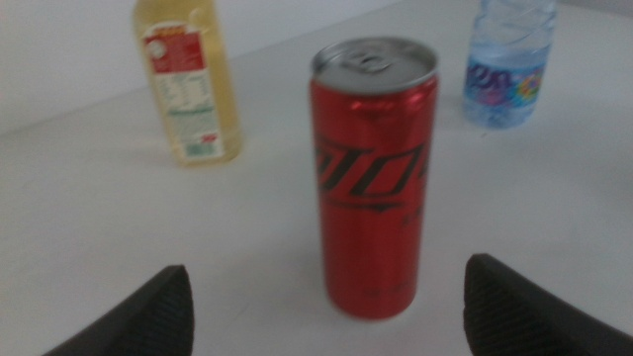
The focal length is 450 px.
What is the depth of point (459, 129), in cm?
41.3
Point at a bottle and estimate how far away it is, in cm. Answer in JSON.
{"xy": [512, 29], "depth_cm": 35.8}
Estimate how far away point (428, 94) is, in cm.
19.2
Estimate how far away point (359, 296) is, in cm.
24.4
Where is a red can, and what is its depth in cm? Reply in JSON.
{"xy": [374, 78], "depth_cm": 17.7}
